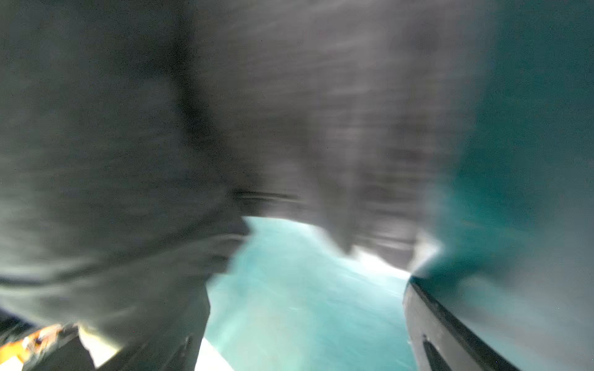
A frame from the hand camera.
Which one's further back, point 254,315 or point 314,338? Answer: Point 254,315
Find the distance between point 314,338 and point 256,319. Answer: Approx. 59 mm
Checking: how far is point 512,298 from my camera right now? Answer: Approx. 72 mm
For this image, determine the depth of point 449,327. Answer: Approx. 67 mm
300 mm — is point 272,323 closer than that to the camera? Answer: Yes
